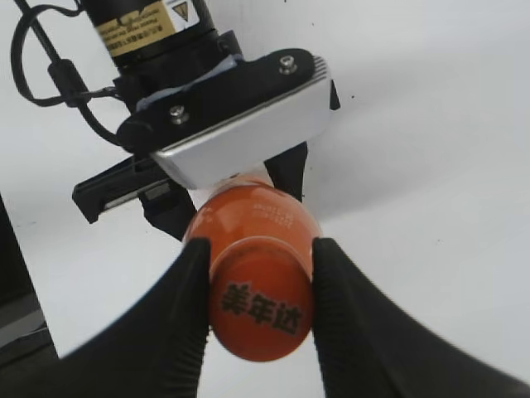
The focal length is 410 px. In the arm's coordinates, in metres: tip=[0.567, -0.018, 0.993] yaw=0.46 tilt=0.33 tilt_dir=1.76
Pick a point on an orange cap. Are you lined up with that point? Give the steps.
Orange cap: pixel (262, 309)
Spot straight below the gripper: (263, 269)
Error right in the image ≈ -0.001 m
Error up in the image ≈ -0.011 m
Image right, in the arm's axes = (cos(yaw), sin(yaw)) = (cos(0.46), sin(0.46)) = (0.896, 0.444)
Image up, in the arm's axes = (-sin(yaw), cos(yaw)) = (-0.444, 0.896)
Move = error right × image right + error up × image up = -0.001 × (0.896, 0.444) + (-0.011) × (-0.444, 0.896) = (0.004, -0.010) m
New position = tip + move = (0.567, -0.018) + (0.004, -0.010) = (0.571, -0.028) m
Length of the move = √(0.004² + (-0.010)²) = 0.011 m
Lined up (within 0.02 m)? 0.011 < 0.02, so yes
